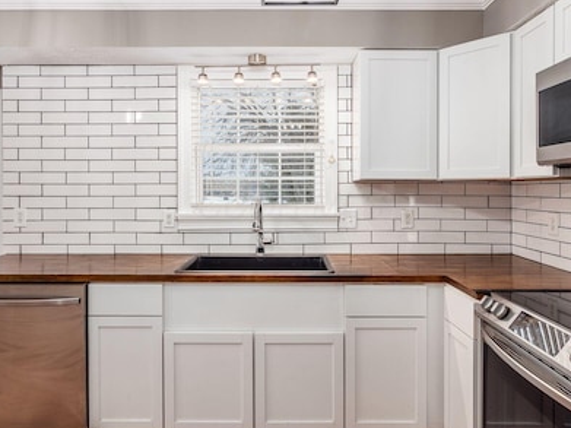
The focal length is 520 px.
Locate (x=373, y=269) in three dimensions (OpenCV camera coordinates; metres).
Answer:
(0.46, 0.29, 2.74)

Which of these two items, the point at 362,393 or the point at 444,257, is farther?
the point at 444,257

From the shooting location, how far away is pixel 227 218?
10.9 feet

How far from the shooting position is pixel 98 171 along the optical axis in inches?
132

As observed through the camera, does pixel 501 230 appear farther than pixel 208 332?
Yes

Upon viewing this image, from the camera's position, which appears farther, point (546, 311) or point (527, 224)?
point (527, 224)

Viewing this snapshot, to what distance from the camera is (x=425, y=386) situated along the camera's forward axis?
2611mm

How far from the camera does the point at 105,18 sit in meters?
2.99

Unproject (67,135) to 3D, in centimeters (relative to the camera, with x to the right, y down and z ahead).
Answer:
(-138, -50, 334)

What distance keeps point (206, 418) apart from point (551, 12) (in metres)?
2.45

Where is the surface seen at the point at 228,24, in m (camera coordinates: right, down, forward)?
(-0.33, -1.09, 3.01)

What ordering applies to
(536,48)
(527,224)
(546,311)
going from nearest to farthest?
(546,311)
(536,48)
(527,224)

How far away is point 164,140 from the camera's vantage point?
3340mm

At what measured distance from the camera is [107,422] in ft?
8.73

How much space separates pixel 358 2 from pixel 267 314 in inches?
71.7

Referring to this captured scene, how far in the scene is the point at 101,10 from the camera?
2990 millimetres

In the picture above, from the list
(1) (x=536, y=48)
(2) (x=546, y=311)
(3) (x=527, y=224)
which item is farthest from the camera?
(3) (x=527, y=224)

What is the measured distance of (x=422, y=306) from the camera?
2596 mm

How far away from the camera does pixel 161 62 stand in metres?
3.27

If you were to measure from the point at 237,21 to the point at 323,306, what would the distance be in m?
1.68

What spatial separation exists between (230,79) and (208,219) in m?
0.91

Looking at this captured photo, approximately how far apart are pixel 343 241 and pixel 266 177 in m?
0.64

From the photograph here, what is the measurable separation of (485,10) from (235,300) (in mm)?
2185
